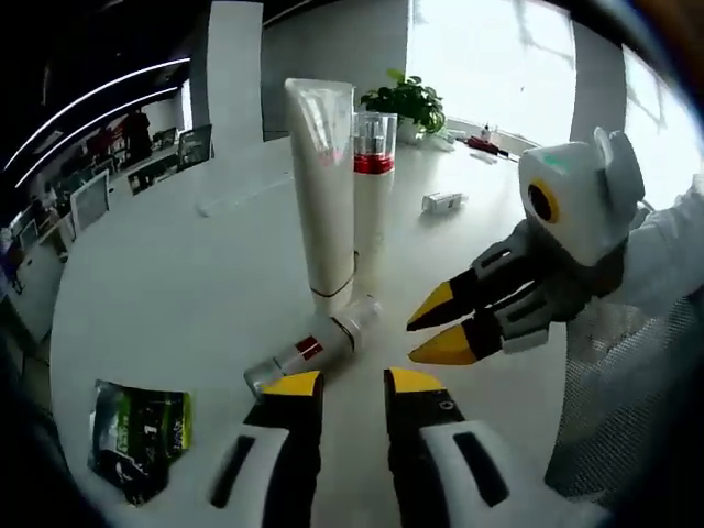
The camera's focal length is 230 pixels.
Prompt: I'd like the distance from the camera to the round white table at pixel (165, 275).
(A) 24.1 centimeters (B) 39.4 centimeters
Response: (A)

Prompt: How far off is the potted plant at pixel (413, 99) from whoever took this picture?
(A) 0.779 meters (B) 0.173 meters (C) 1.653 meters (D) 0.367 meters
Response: (A)

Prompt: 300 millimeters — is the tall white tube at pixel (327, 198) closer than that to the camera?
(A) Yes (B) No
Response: (A)

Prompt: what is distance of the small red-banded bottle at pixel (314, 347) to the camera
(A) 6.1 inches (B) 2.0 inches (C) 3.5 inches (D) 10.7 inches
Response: (A)

